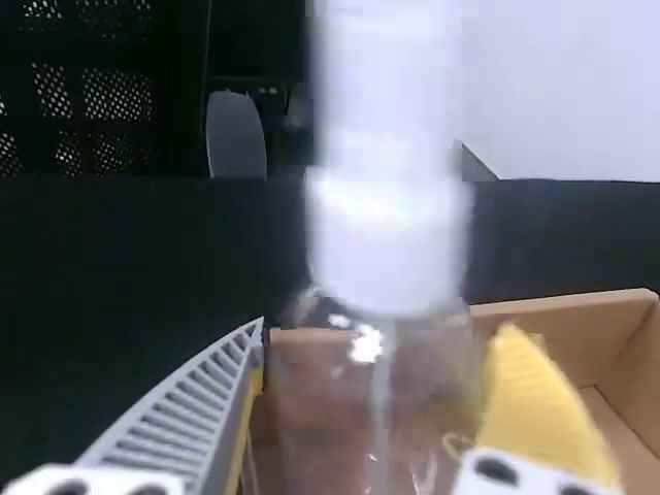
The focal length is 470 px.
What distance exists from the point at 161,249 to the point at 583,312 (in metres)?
0.233

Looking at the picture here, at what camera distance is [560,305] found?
0.631ft

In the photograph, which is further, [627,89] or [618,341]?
[627,89]

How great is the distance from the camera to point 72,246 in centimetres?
28.8

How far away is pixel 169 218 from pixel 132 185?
0.050 metres

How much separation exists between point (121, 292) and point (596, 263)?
34.1 cm

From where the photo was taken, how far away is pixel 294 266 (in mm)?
303

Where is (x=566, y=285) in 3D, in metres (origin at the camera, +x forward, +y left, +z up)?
(0.337, -0.178, -0.032)

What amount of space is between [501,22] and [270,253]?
37.78 inches

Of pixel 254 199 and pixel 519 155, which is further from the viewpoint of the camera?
pixel 519 155

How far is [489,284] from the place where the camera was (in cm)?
32.7

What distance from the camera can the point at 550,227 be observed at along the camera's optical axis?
1.300ft

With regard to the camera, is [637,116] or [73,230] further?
[637,116]

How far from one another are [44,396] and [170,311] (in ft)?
0.231

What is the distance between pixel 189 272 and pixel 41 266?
8.3 cm

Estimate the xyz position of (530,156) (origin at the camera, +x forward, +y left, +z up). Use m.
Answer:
(0.965, -0.437, 0.174)

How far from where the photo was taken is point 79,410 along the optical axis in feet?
0.660

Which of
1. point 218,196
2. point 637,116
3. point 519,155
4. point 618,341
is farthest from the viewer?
point 519,155

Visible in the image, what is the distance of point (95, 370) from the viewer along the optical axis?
21.9cm

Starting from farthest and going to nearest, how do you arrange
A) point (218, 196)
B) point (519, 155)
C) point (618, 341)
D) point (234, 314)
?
point (519, 155) > point (218, 196) > point (234, 314) > point (618, 341)

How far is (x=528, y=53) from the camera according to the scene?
949 mm

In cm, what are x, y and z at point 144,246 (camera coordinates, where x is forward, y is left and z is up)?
(29.4, 10.8, -0.4)

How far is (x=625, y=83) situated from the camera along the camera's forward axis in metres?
0.755
